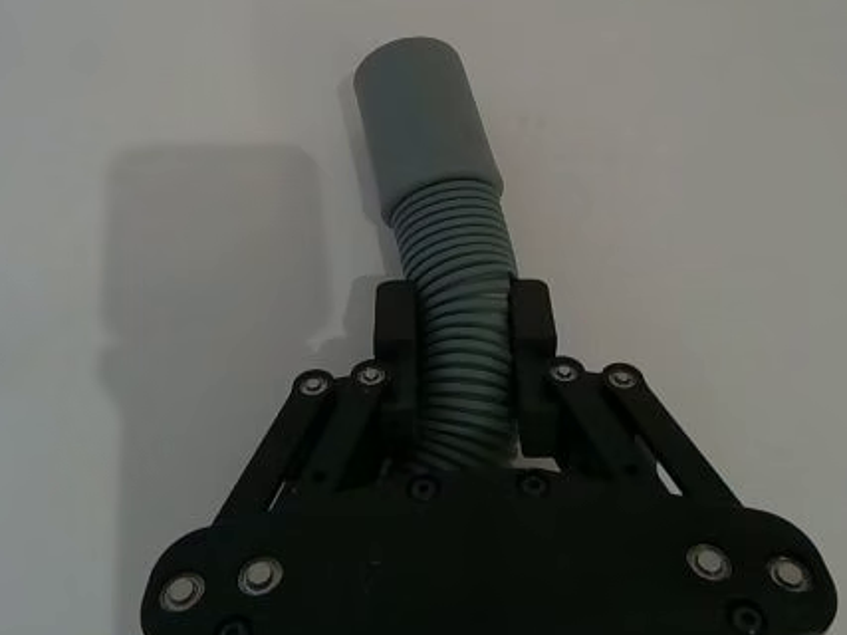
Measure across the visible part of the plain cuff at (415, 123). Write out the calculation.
Real span ≈ 2.7 cm
Endpoints: (363, 136), (476, 110)
Span in pixels = √((476 - 363)² + (136 - 110)²) = 116 px
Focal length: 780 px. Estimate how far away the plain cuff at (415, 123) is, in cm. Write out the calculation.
Distance from the camera = focal length · real span / span in pixels = 780 · 2.7 / 116 = 18.2 cm
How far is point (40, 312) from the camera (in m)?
0.169
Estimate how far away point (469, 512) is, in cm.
11.5
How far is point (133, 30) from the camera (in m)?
0.217
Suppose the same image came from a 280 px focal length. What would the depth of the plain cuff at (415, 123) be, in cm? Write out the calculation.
Distance from the camera = focal length · real span / span in pixels = 280 · 2.7 / 116 = 6.5 cm
